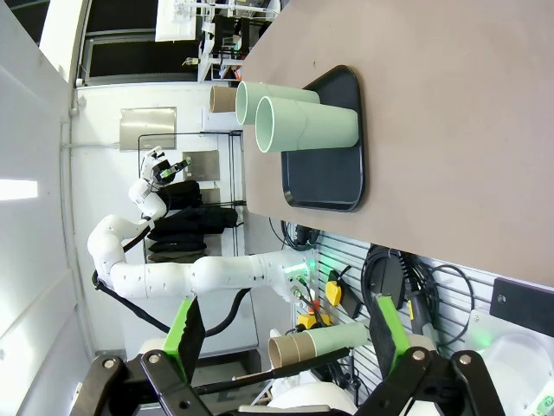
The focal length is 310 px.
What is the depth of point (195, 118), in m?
3.990
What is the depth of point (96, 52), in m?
3.545
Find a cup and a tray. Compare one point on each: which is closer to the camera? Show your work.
Cup: pixel (289, 125), depth ≈ 44.0 cm
Tray: pixel (322, 178), depth ≈ 63.4 cm
Compare the depths: 44.0 < 63.4
Closer: cup
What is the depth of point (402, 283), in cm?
61.5
